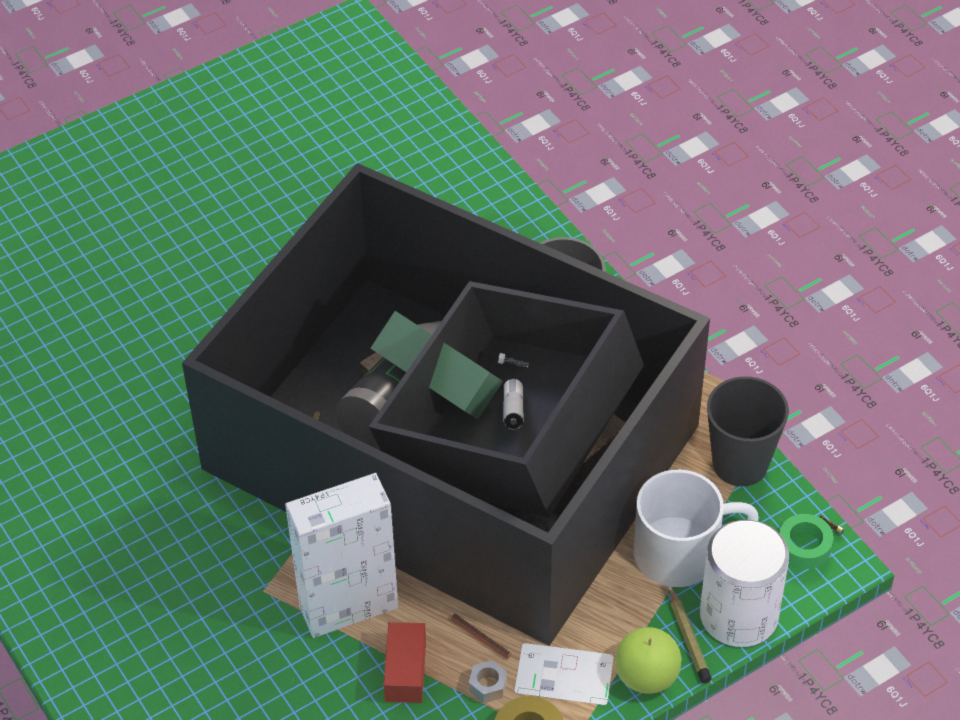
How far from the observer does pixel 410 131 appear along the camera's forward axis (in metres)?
2.503

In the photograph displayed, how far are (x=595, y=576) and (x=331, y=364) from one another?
37.1 cm

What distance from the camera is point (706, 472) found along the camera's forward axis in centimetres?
220.1

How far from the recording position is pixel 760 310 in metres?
3.447

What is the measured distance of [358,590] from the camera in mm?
2056

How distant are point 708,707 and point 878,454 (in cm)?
50.5

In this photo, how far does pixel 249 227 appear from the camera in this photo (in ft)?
7.921

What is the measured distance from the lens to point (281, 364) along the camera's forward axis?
225.4cm

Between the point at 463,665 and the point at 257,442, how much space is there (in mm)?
287

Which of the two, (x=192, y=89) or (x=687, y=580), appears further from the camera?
(x=192, y=89)

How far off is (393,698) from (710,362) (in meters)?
1.447

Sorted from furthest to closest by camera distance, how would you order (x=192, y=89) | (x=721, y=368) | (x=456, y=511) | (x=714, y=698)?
1. (x=721, y=368)
2. (x=714, y=698)
3. (x=192, y=89)
4. (x=456, y=511)

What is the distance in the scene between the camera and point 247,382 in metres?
2.201

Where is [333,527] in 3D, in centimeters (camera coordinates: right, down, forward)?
(-13.0, 14.8, 196.4)

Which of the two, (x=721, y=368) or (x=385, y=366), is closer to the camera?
(x=385, y=366)

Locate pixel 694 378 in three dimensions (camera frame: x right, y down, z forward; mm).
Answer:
(207, 18, 2146)

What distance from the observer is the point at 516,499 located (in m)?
2.014
